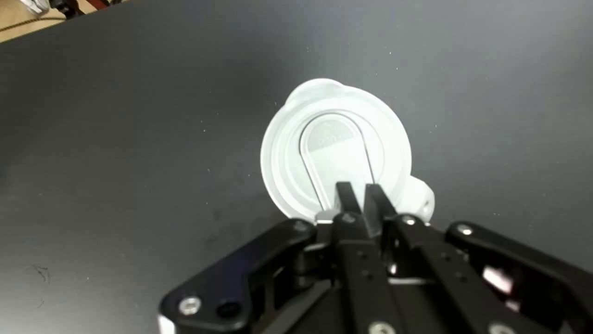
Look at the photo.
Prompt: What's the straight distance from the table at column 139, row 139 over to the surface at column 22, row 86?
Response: Approx. 7.5 in.

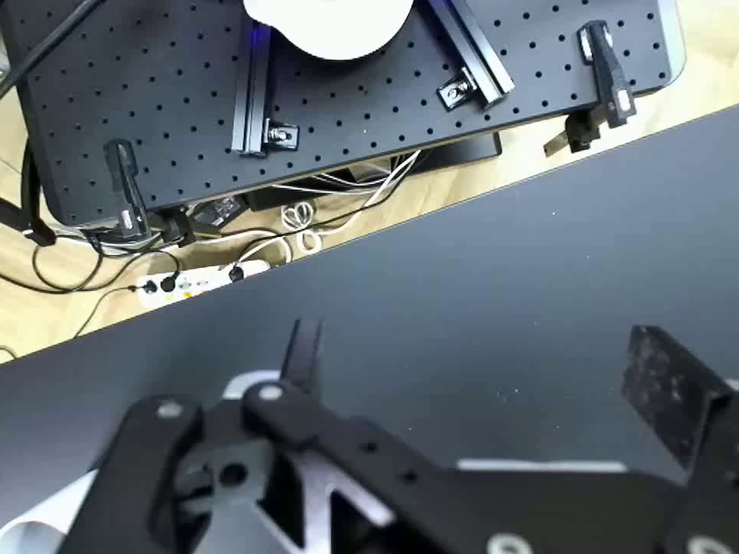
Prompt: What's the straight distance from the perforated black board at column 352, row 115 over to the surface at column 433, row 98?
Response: Approx. 3.5 in.

